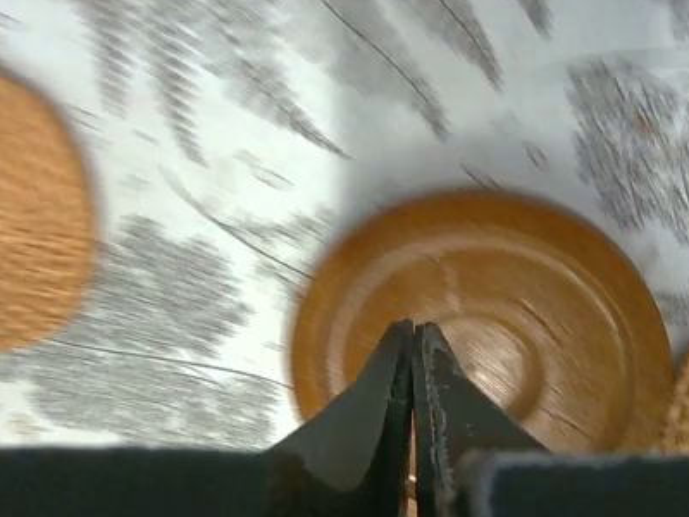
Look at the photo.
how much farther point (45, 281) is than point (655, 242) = 48 mm
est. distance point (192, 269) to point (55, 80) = 67 mm
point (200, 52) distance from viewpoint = 190 mm
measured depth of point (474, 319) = 190 mm
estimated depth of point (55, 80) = 205 mm
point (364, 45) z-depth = 178 mm
